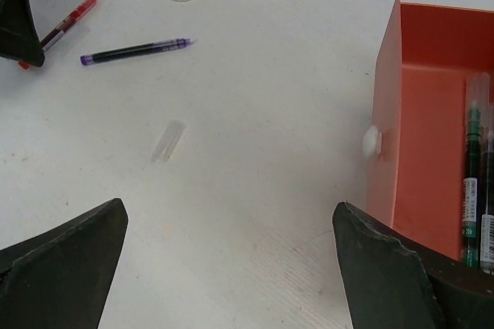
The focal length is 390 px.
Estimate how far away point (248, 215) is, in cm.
33.8
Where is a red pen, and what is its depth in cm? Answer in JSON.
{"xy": [62, 28], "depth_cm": 42.1}
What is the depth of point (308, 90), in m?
0.383
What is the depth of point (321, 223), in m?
0.333
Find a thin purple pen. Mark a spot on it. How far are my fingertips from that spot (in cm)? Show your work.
Where the fingertips would meet: at (228, 211), depth ~ 14.9 cm
Thin purple pen: at (176, 44), depth ~ 40.6 cm
Ahead = object depth - fingertip depth = 40.6 - 14.9 = 25.7 cm
Right of the fingertips ~ -6.6 cm
Down from the fingertips ~ -14.7 cm
Distance = sqrt(ahead**2 + right**2 + down**2) = sqrt(25.7**2 + (-6.6)**2 + (-14.7)**2) = 30.3 cm
